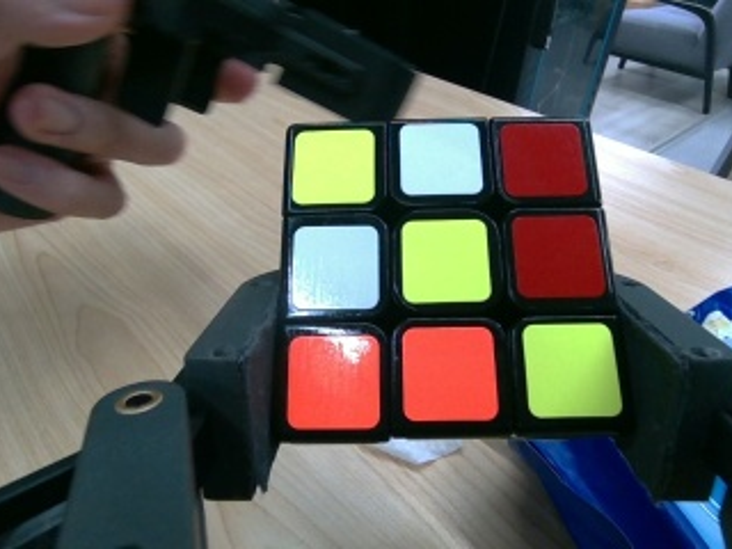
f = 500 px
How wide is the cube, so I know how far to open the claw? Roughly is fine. 2 inches
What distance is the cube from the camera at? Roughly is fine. 3 inches
